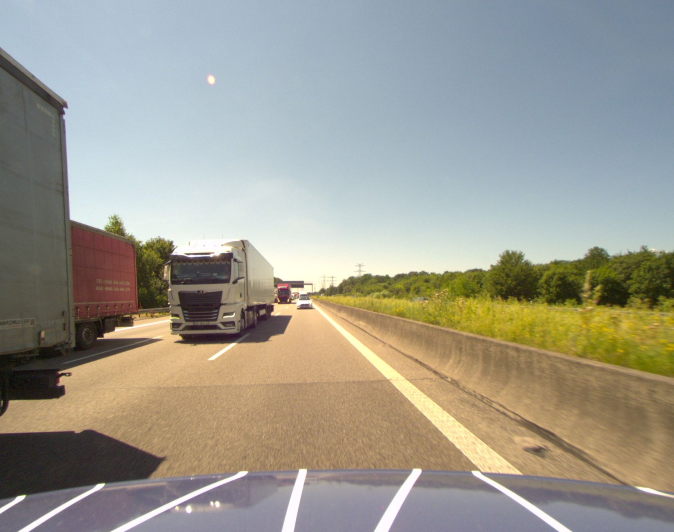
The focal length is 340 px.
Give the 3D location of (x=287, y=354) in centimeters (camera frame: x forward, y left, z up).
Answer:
(939, 146, -254)

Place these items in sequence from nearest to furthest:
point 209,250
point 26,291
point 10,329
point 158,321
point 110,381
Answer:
1. point 10,329
2. point 26,291
3. point 110,381
4. point 209,250
5. point 158,321

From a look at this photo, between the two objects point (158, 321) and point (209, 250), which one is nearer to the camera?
point (209, 250)

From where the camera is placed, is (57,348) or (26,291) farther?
(57,348)

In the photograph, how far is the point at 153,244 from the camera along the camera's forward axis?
50181 millimetres

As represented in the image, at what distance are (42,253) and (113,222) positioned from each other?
3929 cm

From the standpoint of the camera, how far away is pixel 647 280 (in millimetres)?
68541

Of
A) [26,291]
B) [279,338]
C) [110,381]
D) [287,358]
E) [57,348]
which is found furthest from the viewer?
[279,338]

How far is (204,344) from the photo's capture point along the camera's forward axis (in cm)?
1160

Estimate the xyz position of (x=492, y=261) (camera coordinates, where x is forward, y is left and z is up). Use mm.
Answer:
(79279, -33754, 693)

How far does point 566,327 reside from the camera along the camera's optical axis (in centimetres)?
625

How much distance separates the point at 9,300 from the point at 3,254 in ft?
1.43

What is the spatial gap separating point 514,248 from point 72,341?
79501 mm

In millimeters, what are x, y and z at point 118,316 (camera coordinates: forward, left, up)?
(11813, 8273, -1870)

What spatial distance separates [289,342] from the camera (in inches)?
461

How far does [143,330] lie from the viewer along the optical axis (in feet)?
55.4

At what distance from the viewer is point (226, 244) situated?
43.1 feet

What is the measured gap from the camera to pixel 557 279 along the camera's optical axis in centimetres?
7740

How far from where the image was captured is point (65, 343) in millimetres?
3639

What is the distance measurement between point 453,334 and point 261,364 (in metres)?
4.42

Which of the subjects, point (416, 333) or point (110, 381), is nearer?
point (110, 381)

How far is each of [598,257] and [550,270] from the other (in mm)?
13530

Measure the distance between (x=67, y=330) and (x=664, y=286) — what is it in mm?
89206
